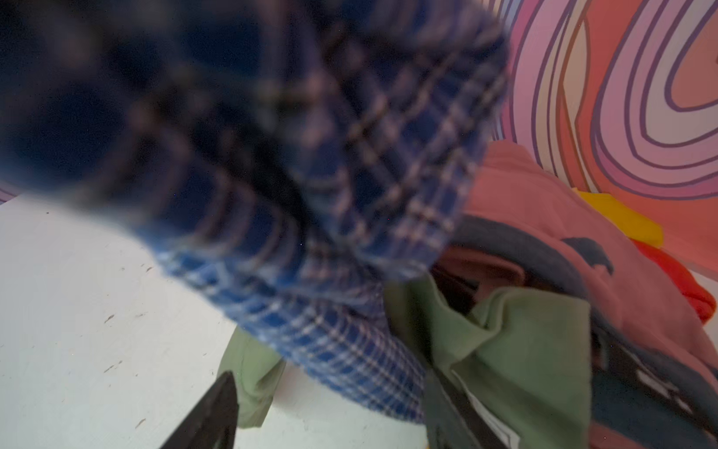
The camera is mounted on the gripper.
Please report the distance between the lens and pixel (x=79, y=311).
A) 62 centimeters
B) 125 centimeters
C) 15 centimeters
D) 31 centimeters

D

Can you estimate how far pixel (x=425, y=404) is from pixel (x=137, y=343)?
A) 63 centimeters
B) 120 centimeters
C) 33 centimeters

C

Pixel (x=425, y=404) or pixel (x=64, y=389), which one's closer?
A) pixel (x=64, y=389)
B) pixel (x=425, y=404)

B

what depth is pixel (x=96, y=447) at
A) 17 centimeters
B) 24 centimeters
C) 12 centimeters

B

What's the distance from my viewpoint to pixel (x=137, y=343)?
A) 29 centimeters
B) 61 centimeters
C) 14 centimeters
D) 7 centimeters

A

